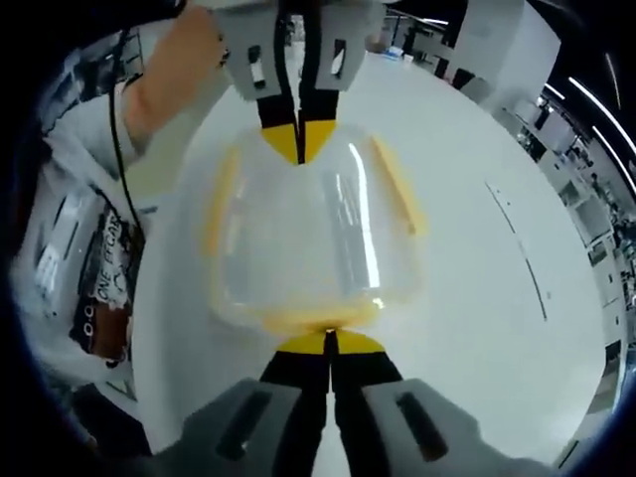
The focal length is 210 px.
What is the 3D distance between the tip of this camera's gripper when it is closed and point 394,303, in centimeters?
7.9

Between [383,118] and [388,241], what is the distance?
0.317 meters

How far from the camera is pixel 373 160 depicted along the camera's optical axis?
0.979ft

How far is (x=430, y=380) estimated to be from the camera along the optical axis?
0.485ft

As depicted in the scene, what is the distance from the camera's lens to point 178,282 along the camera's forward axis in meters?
0.171

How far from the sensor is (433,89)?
0.690 metres

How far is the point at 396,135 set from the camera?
13.96 inches

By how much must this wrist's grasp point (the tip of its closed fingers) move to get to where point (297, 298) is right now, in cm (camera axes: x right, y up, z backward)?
(-4.0, 0.2, -5.4)

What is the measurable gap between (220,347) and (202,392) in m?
0.051

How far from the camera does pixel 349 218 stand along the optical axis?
0.235 meters

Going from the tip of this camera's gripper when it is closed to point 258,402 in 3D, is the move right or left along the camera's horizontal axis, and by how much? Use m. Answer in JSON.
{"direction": "left", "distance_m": 0.033}

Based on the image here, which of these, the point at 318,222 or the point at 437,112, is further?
the point at 437,112

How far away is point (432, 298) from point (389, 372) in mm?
153

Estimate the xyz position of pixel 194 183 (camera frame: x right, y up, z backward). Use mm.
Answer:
(-190, 79, -242)

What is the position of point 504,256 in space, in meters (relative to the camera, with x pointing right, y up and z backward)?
(0.264, -0.026, -0.235)

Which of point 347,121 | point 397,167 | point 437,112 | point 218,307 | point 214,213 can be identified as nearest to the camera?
point 218,307

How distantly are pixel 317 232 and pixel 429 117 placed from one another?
48.6 centimetres

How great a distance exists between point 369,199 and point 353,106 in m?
0.295

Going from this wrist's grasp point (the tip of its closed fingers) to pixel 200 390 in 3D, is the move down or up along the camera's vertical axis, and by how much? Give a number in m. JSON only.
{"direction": "down", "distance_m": 0.078}

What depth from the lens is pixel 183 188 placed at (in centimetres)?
23.6

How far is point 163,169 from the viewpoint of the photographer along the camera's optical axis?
0.857 ft

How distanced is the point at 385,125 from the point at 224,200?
33.5cm

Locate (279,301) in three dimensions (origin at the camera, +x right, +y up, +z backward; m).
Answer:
(-0.045, -0.055, -0.178)

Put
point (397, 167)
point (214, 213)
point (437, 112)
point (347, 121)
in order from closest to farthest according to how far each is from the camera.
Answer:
1. point (214, 213)
2. point (397, 167)
3. point (347, 121)
4. point (437, 112)

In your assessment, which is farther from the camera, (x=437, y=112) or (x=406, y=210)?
(x=437, y=112)

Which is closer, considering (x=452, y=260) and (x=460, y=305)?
(x=460, y=305)

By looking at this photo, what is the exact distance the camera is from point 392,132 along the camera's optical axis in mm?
359
